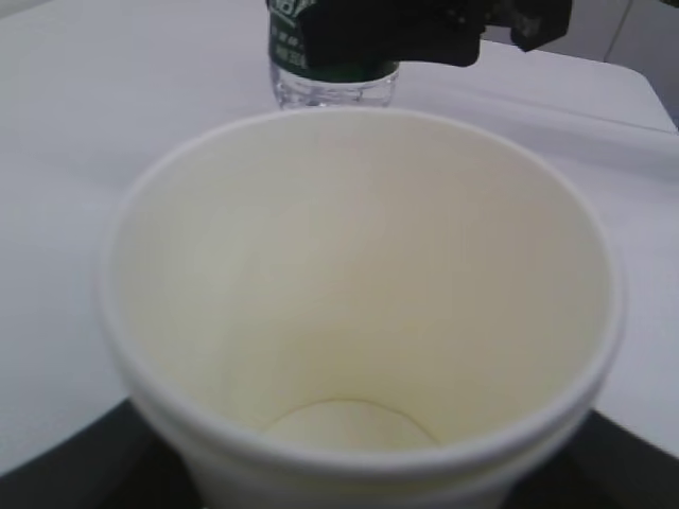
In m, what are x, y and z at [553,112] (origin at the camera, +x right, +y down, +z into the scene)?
(0.177, -0.103, 0.435)

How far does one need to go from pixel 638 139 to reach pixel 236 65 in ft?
1.08

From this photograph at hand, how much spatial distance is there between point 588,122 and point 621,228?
153 millimetres

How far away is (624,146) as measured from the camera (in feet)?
1.31

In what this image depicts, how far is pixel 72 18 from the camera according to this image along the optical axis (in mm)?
488

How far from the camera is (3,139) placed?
30.7cm

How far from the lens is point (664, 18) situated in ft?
4.41

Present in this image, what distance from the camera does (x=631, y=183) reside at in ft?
1.16

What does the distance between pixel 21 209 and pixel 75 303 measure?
7.7 cm

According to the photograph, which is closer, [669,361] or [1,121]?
[669,361]

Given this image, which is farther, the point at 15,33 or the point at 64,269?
the point at 15,33

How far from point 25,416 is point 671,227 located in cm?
34.0

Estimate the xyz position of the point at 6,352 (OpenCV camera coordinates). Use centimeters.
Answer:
(-12.2, 4.2, 19.3)

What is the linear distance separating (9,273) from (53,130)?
130mm

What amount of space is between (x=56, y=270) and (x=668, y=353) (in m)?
0.27

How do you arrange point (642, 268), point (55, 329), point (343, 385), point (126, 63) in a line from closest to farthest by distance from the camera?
point (343, 385), point (55, 329), point (642, 268), point (126, 63)

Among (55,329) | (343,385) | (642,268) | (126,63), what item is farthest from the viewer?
(126,63)

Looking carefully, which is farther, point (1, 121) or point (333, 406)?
point (1, 121)

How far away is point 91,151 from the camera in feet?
1.02

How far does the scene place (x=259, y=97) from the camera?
39.8 centimetres

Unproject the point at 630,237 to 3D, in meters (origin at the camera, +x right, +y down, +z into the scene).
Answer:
(0.167, 0.000, 0.303)

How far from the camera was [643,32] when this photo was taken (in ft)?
4.51

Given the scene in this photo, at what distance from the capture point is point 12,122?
324mm
